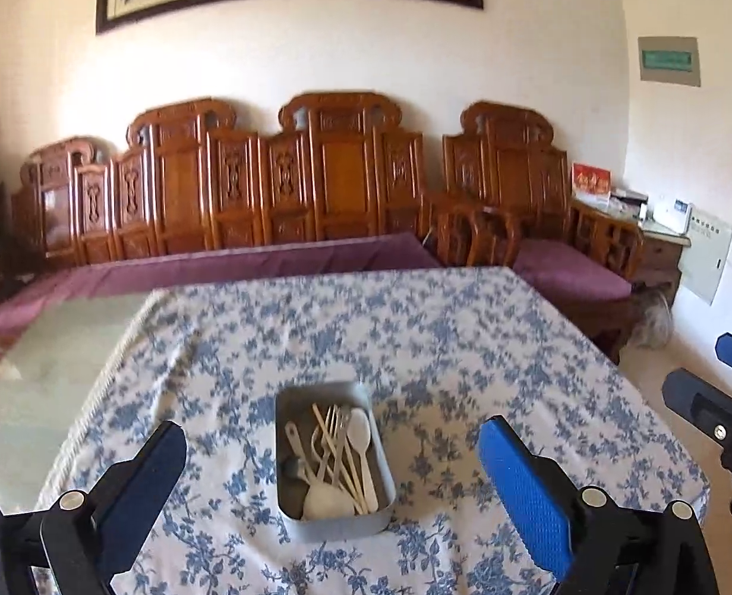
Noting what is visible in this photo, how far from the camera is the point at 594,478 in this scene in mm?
386

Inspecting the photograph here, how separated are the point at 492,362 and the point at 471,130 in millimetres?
1296

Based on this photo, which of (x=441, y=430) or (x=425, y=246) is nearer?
(x=441, y=430)

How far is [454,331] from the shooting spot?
717 millimetres

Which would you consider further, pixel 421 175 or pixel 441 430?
pixel 421 175

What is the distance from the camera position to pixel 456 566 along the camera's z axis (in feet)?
0.978

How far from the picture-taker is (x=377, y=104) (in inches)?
56.14

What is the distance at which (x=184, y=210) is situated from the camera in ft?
4.640

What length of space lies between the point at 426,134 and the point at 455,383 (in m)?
1.326

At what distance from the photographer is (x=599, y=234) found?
4.686ft

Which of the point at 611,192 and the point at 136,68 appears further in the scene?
the point at 611,192

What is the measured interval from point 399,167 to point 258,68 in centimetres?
76.7

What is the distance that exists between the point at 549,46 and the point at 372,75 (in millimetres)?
1014

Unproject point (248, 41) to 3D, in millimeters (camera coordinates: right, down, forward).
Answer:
(-479, -1130, 1246)

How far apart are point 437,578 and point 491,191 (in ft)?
5.297

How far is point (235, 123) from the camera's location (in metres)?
1.396

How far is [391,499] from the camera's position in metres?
0.346

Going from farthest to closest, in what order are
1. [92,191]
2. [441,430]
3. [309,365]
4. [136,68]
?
[92,191]
[136,68]
[309,365]
[441,430]

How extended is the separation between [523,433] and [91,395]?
712 millimetres

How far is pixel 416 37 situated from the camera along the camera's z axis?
4.430ft

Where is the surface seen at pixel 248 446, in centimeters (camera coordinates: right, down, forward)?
(-15.7, 20.0, 44.4)

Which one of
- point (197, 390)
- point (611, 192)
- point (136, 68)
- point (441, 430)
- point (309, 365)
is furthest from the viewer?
point (611, 192)

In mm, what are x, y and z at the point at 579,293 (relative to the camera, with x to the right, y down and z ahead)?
(769, -25, 1152)
